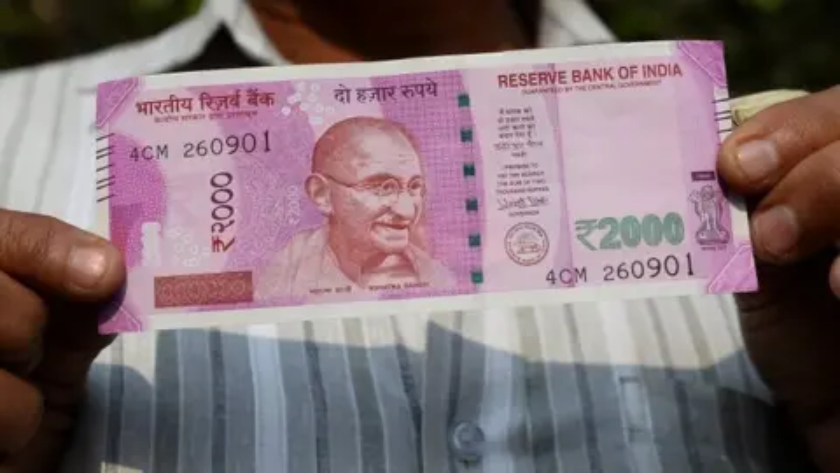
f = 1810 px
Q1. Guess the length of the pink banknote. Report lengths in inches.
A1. 6.3

